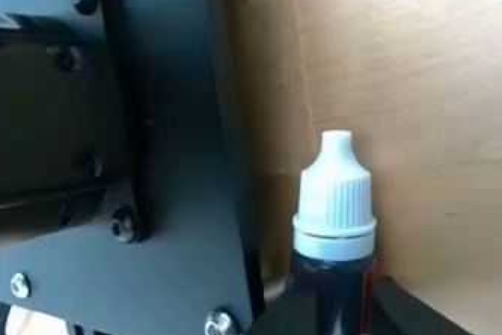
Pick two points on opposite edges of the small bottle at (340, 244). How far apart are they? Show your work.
True size ≈ 1.7 cm
Edge pixels: (295, 243), (373, 246)
Apparent size = √((373 - 295)² + (246 - 243)²) = 78 px
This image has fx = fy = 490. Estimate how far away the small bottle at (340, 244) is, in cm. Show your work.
Depth = focal length × true size / apparent size = 490 × 1.7 / 78 = 10.7 cm
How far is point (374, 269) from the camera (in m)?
0.109
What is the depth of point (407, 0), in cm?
9.7
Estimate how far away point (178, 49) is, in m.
0.110
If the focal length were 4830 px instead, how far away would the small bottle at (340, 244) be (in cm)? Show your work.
Depth = focal length × true size / apparent size = 4830 × 1.7 / 78 = 105.3 cm
